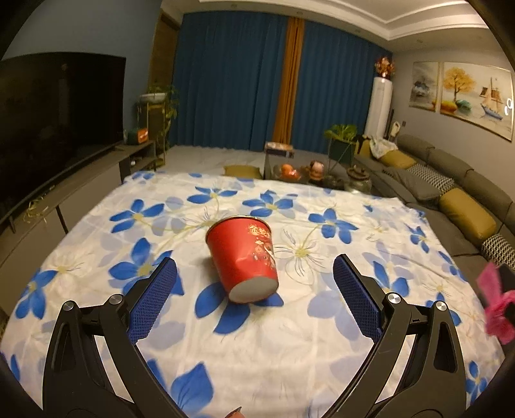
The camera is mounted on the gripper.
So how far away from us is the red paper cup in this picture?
Estimated at 0.197 meters.
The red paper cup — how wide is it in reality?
Around 0.063 meters across.
